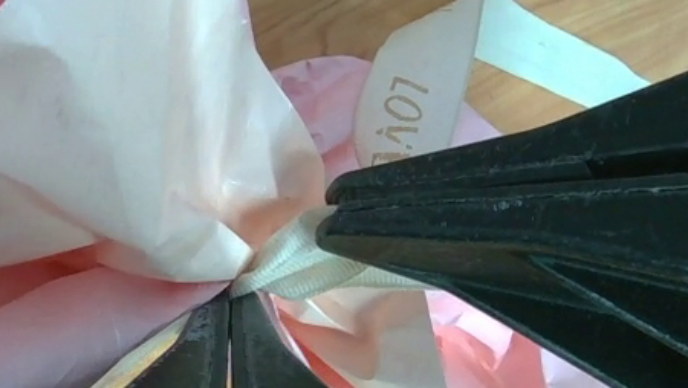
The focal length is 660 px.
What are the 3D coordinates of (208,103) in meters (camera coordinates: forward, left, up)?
(0.115, 0.024, 0.016)

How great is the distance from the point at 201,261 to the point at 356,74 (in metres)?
0.111

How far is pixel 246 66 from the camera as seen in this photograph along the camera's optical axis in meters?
0.122

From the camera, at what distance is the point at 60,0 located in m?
0.087

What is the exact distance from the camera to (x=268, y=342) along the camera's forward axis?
4.15 inches

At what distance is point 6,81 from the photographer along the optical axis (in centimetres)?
8.9

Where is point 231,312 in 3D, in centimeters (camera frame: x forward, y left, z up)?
(12.1, 2.1, -2.2)

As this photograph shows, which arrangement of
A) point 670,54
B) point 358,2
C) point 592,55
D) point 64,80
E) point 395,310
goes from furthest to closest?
point 670,54, point 592,55, point 358,2, point 395,310, point 64,80

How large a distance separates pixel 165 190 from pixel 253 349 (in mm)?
31

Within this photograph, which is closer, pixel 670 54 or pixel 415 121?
pixel 415 121

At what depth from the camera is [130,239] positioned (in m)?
0.109

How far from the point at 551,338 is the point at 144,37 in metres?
0.097

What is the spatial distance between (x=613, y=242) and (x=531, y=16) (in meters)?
0.203

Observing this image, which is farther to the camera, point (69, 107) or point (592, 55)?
point (592, 55)

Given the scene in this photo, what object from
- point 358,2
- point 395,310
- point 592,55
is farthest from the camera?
point 592,55

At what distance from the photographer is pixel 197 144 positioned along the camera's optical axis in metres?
0.115

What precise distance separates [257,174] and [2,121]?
52mm

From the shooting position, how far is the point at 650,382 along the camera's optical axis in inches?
5.42

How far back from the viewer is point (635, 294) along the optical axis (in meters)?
0.120

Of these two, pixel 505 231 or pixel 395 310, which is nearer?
pixel 505 231

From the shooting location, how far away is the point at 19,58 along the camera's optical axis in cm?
8.8

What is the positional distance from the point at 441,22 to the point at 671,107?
139 millimetres

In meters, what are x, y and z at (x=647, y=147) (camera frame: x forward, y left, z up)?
(0.105, -0.044, 0.007)
